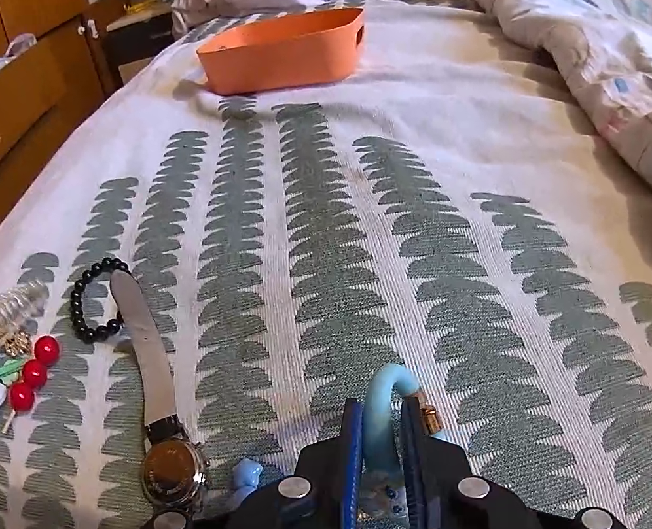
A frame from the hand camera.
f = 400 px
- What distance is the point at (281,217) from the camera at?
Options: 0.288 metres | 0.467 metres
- 0.288 metres
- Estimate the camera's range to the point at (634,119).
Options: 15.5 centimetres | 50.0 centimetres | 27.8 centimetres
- 27.8 centimetres
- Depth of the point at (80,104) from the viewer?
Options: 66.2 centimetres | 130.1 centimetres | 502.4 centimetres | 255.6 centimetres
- 130.1 centimetres
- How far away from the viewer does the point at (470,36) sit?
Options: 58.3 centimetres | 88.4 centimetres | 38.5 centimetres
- 58.3 centimetres
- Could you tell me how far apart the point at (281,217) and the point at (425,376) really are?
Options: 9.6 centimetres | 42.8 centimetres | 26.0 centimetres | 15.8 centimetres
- 15.8 centimetres
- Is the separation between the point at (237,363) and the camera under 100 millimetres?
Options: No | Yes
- No
